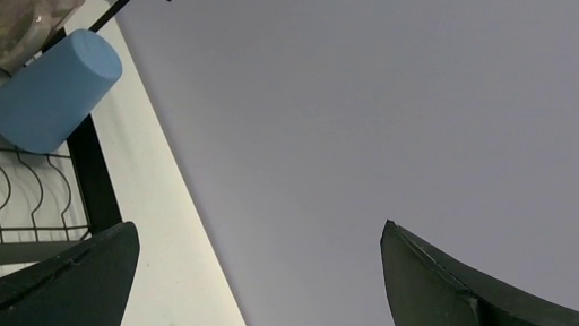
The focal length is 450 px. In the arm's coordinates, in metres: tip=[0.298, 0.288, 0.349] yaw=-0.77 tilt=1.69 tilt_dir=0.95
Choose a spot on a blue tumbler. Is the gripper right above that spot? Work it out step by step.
Blue tumbler: at (36, 110)
Where the gripper would land: below the image
Offset right in the image: about -0.061 m
Offset up in the image: about 0.285 m
Image right, in the arm's axes = (cos(yaw), sin(yaw)) = (cos(-0.77), sin(-0.77)) = (0.718, -0.696)
Image up, in the arm's axes = (-sin(yaw), cos(yaw)) = (0.696, 0.718)
Move = offset right * image right + offset up * image up = -0.061 * (0.718, -0.696) + 0.285 * (0.696, 0.718) = (0.155, 0.247) m
New position = tip + move = (0.298, 0.288) + (0.155, 0.247) = (0.453, 0.535) m
Distance to move = sqrt(0.155^2 + 0.247^2) = 0.292 m
Lined up (within 0.02 m)? 0.292 >= 0.02, so no
